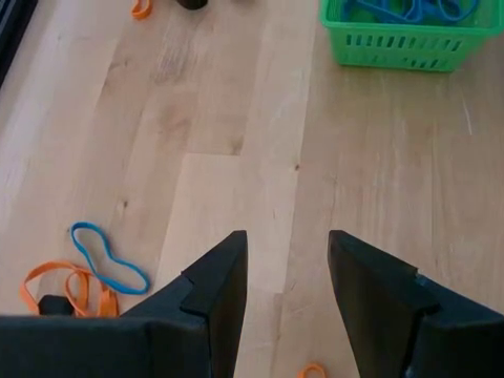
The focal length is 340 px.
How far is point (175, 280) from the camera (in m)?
0.072
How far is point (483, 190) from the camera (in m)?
0.230
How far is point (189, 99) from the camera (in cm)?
29.2
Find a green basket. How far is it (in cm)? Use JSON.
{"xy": [373, 43], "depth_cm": 23.7}
